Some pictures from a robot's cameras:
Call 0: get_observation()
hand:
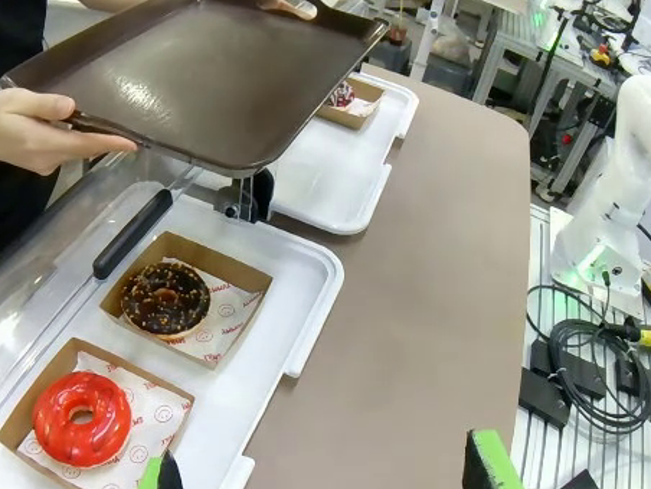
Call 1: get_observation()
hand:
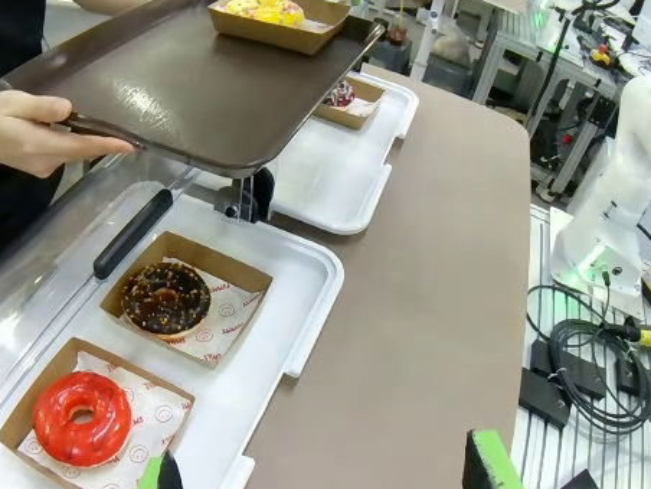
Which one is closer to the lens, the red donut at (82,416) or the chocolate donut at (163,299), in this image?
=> the red donut
